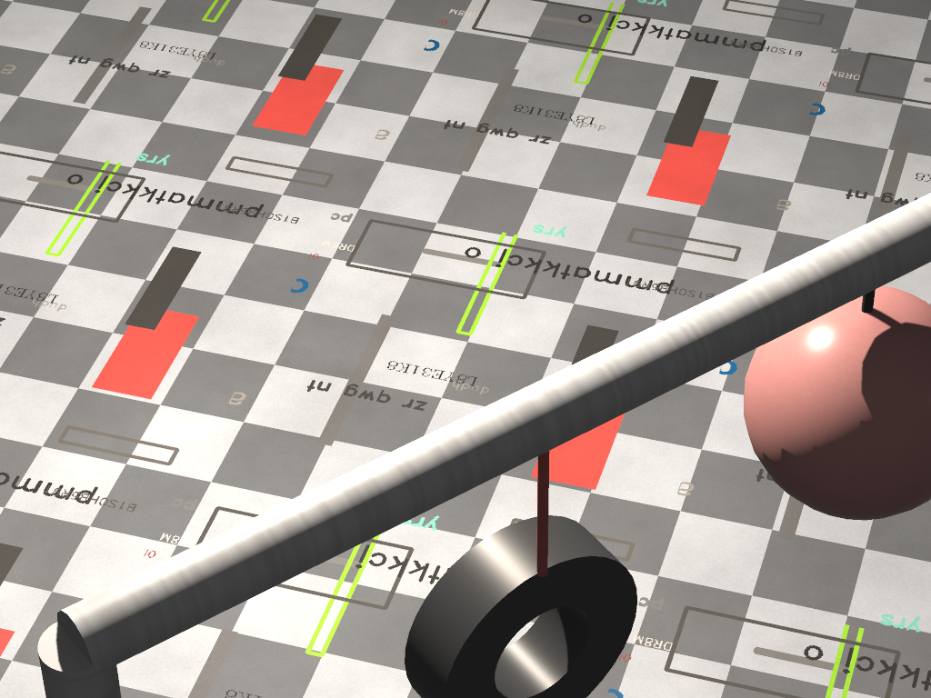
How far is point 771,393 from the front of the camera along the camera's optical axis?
72.0 cm

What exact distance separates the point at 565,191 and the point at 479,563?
1.384ft

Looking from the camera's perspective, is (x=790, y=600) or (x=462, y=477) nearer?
(x=462, y=477)

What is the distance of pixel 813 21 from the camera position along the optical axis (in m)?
1.194

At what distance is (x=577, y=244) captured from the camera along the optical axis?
1074 millimetres

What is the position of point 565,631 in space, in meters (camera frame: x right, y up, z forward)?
(0.028, -0.079, 0.733)

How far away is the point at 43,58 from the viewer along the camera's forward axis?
3.868 feet

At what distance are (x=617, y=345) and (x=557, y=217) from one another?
0.425 meters

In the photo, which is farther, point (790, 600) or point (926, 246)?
point (790, 600)

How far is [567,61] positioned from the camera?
1173 mm

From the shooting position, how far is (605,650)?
0.734 m

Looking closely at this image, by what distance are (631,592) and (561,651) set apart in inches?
1.05

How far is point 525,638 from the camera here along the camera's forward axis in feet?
2.427

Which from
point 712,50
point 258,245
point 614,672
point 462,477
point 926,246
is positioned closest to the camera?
point 462,477

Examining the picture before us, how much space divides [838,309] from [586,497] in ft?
0.850

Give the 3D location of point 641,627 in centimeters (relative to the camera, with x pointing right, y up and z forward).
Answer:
(6.2, -9.8, 91.4)

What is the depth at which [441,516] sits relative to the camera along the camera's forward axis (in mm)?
956
